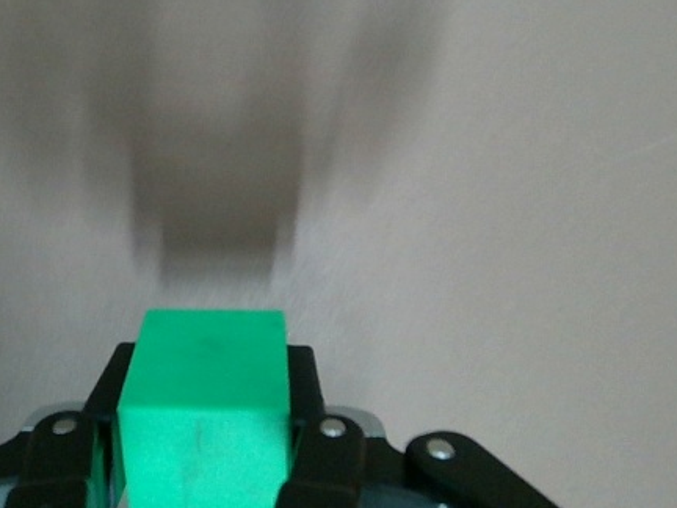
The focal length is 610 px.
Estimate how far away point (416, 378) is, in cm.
20.8
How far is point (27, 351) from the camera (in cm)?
20.7
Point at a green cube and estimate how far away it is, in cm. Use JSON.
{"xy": [204, 405], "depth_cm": 11.8}
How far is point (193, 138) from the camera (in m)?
0.181
